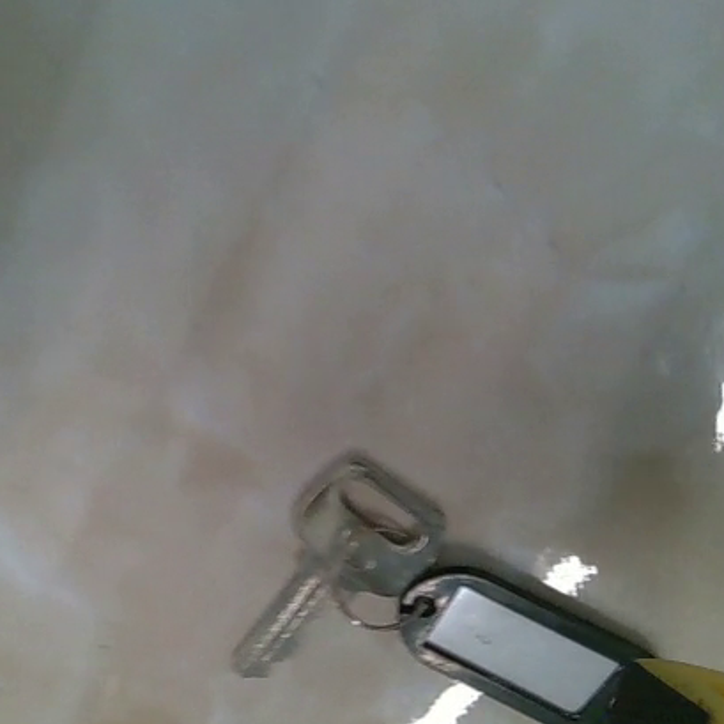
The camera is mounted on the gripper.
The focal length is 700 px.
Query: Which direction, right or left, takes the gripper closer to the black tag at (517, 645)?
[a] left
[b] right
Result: [b]
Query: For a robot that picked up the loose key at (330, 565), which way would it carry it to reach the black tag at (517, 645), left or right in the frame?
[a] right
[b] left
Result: [a]
